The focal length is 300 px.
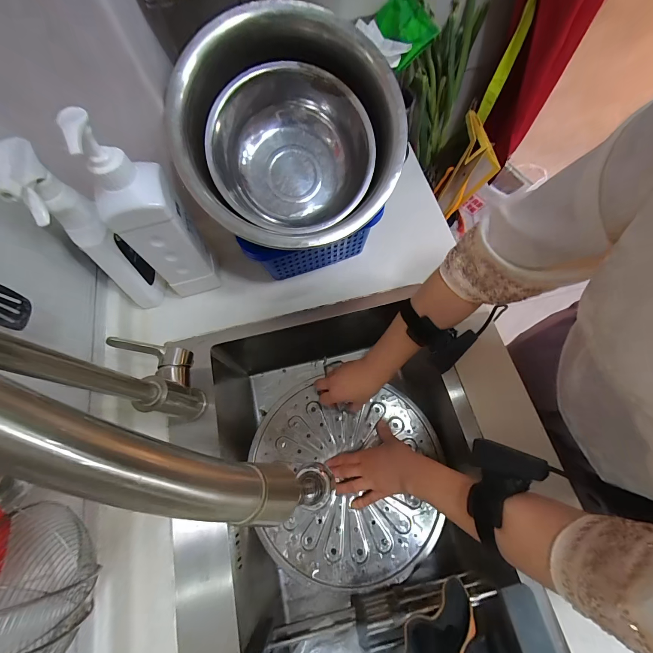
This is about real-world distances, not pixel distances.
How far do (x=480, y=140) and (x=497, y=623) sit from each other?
0.745m

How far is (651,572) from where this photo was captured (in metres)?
0.198

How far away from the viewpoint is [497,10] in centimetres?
52.7

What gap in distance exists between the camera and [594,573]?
0.227 meters

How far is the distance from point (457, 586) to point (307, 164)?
0.633 meters

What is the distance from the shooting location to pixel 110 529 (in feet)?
1.213

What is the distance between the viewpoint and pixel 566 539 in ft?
0.828

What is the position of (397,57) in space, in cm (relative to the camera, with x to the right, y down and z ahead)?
(10.6, -40.2, 45.3)

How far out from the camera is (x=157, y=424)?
45.3 cm

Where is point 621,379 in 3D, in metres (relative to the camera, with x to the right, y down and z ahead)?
(0.245, 0.044, 0.252)

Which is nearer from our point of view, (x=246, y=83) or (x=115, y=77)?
(x=115, y=77)

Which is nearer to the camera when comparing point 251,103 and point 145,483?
point 145,483

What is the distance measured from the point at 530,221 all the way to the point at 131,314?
563 mm

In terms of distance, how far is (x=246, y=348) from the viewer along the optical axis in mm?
552

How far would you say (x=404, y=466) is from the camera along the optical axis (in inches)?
16.66

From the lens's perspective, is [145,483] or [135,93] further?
[135,93]

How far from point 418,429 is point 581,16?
0.713 meters

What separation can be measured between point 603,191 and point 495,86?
52.5 cm

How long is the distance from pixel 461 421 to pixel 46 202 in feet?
1.947

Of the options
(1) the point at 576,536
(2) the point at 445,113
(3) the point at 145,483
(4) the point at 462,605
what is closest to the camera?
(3) the point at 145,483

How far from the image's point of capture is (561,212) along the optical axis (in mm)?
253

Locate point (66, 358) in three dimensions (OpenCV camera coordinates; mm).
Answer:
(-210, 26, 245)

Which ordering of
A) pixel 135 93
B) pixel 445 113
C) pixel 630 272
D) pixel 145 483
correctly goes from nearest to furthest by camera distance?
1. pixel 145 483
2. pixel 630 272
3. pixel 135 93
4. pixel 445 113
